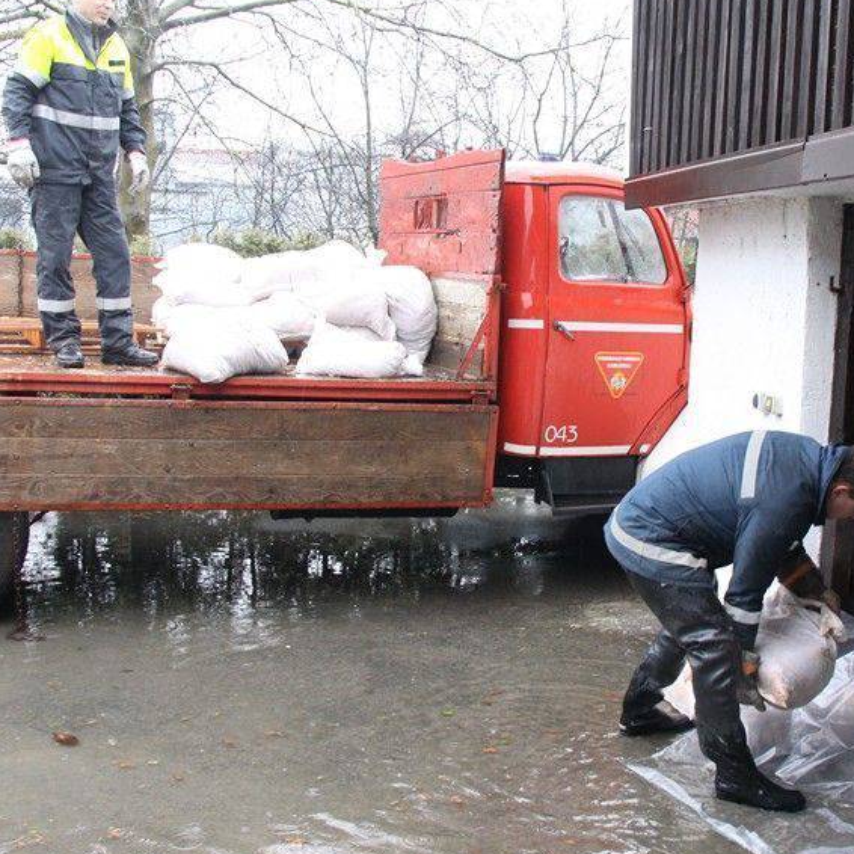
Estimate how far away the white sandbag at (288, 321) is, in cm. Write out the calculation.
Endpoints: (257, 301), (303, 344)
Actual size ≈ 33.8 cm
Size in the image = √((303 - 257)² + (344 - 301)²) = 63 px
Focal length ≈ 1190 px
Distance from the camera = focal length · actual size / size in the image = 1190 · 33.8 / 63 = 638.4 cm
